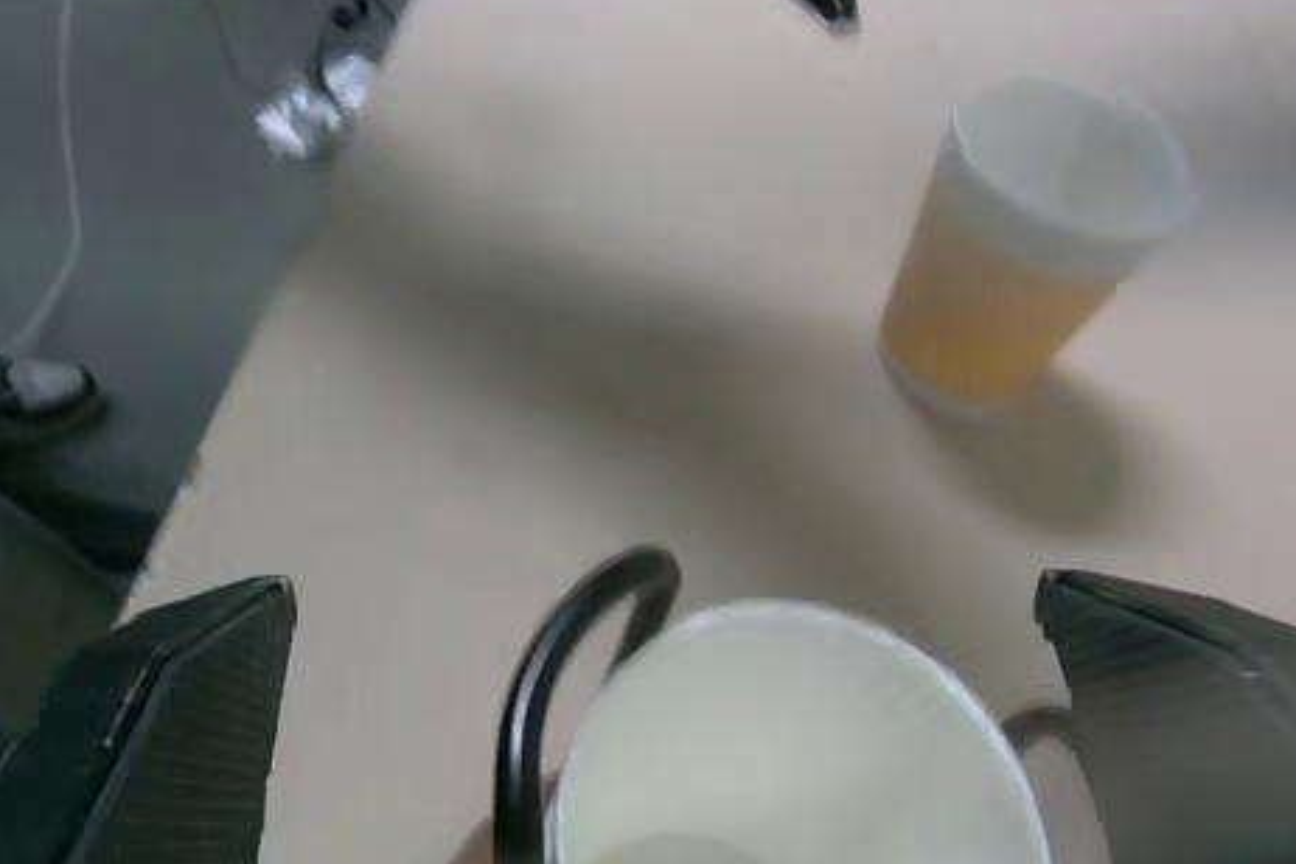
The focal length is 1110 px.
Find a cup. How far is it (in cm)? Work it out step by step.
Pixel: (1061, 186)
Endpoints: (935, 164), (1096, 313)
Size in pixels = √((1096 - 935)² + (313 - 164)²) = 219 px
Actual size ≈ 6.5 cm
Distance = focal length × actual size / size in pixels = 1110 × 6.5 / 219 = 32.9 cm
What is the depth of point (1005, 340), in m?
0.34
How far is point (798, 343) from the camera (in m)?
0.37
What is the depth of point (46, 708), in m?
0.07
